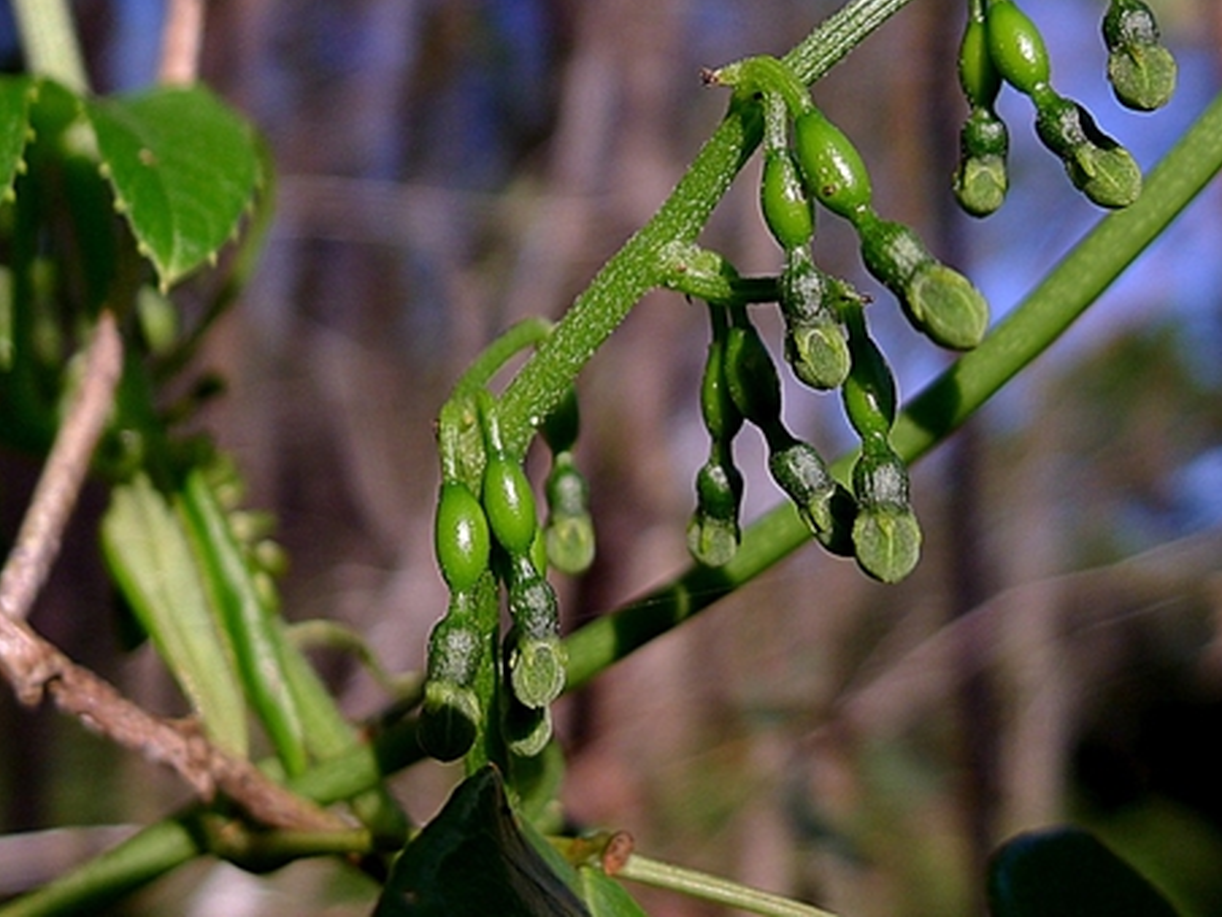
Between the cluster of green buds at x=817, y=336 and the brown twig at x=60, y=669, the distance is 8.2 cm.
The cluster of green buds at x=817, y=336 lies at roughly 18.6 cm from the camera.
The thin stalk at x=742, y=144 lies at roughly 19.5 cm from the camera.
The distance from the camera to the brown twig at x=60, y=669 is 22.0 cm.
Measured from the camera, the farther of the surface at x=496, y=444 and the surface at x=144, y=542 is the surface at x=144, y=542.
